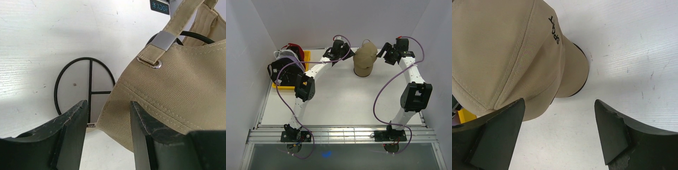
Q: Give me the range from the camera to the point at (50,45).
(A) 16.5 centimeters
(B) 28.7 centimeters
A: (B)
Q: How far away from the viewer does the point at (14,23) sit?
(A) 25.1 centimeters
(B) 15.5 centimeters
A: (A)
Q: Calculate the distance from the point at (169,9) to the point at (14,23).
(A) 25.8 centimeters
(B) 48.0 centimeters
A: (B)
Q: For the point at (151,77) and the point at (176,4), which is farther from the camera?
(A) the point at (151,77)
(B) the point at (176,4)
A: (B)
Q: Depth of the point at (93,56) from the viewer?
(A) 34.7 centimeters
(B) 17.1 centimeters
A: (A)
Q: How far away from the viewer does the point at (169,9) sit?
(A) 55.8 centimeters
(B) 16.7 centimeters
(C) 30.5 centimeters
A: (A)
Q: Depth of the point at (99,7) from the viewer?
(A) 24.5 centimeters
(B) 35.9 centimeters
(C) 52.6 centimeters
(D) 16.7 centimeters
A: (B)
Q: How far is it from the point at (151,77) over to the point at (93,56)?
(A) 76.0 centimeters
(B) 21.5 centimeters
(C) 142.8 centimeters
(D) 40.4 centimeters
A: (B)
